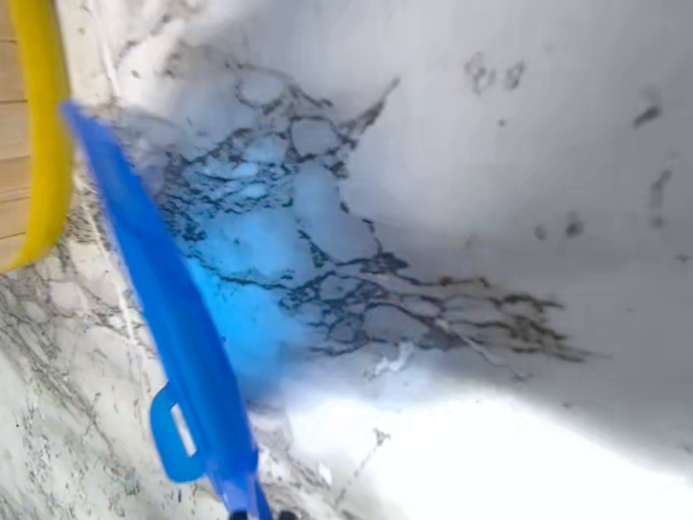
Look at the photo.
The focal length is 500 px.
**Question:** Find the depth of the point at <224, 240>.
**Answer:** ~13.8 centimetres

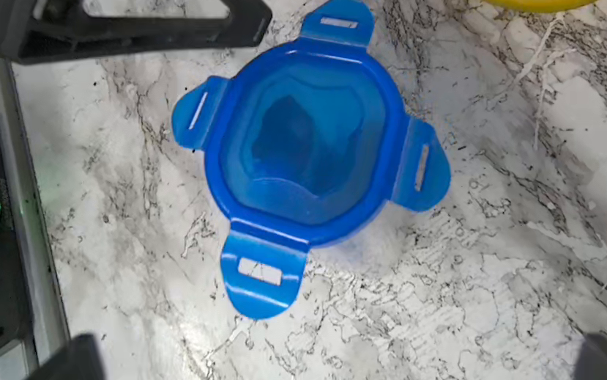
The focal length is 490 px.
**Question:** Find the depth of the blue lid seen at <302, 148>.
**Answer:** ~20.3 centimetres

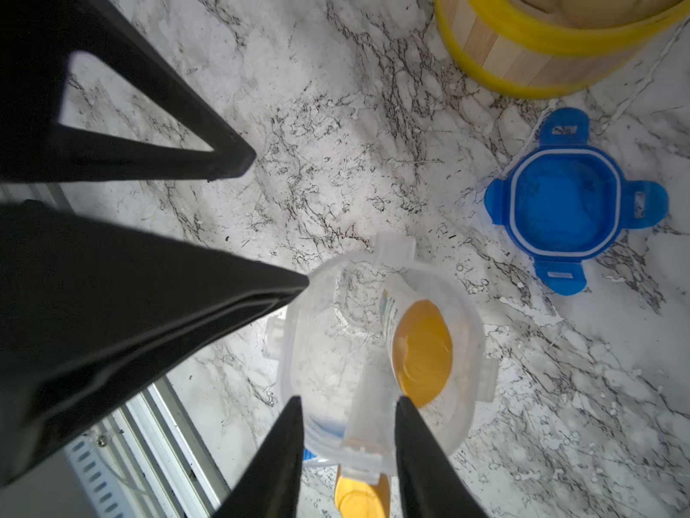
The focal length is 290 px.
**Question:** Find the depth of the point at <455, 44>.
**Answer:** ~21.8 centimetres

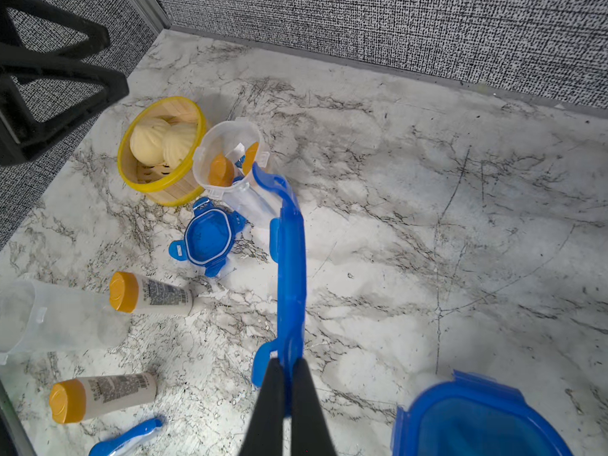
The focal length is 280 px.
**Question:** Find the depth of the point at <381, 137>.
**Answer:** ~40.3 centimetres

